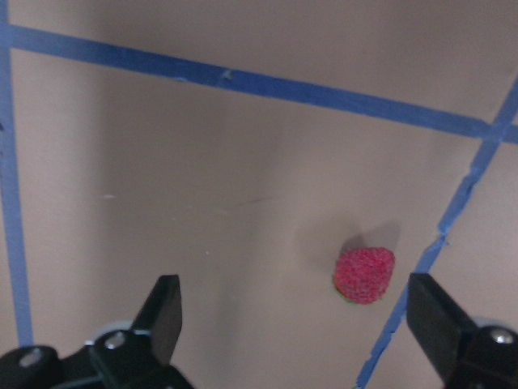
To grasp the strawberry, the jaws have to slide right.
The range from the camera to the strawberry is 8 inches.
